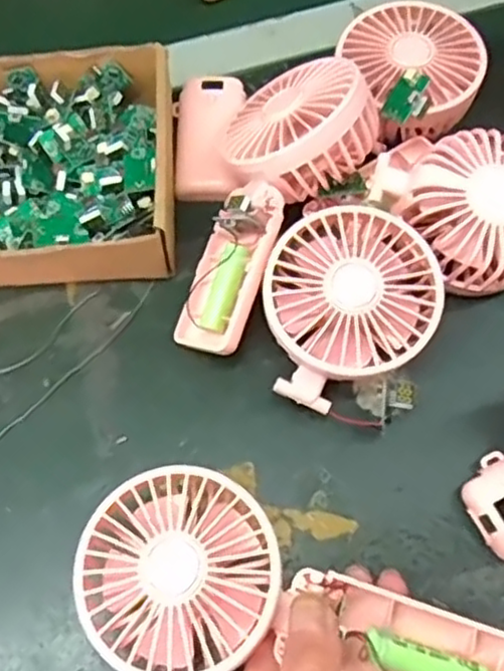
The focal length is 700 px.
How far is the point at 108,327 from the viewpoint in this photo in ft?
1.29

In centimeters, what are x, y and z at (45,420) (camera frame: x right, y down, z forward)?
(-11.1, 4.6, 36.9)

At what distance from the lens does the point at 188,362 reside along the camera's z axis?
1.271 ft

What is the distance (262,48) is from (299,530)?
32.9cm

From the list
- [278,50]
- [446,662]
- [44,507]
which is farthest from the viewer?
[278,50]

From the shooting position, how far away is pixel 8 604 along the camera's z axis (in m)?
0.34

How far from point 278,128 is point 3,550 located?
264 mm

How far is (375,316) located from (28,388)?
19.0 cm

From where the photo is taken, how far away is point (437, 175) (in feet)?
1.24

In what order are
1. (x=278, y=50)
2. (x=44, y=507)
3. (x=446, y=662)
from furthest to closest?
(x=278, y=50), (x=44, y=507), (x=446, y=662)

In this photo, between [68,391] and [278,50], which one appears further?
[278,50]

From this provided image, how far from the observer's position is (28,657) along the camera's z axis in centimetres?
32.5

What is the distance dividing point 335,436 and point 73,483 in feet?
0.46

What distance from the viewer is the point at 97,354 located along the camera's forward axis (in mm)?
387

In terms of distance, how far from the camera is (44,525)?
0.35 meters

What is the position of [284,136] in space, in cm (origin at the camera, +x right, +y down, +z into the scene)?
(1.7, -10.8, 37.5)

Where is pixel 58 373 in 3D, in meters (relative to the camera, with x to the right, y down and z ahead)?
(-0.107, 0.021, 0.382)

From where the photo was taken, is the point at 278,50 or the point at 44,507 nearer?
the point at 44,507

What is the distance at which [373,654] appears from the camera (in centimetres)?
30.0

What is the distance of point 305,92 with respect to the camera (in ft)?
1.28

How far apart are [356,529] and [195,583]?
0.10m
